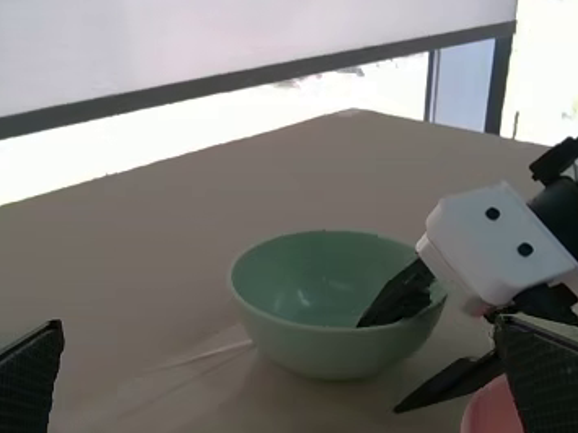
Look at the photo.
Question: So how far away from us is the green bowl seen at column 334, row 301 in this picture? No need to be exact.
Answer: About 44 centimeters.

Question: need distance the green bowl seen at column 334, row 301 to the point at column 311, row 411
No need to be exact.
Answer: About 10 centimeters.

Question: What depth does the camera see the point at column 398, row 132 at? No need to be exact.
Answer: About 91 centimeters.

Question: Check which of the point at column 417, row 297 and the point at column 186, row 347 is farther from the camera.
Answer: The point at column 186, row 347.

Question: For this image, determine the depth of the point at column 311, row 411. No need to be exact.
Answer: About 37 centimeters.

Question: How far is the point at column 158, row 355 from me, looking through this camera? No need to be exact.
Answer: About 42 centimeters.

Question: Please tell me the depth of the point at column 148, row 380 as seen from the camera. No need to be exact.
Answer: About 40 centimeters.

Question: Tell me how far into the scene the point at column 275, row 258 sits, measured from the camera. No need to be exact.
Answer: About 44 centimeters.

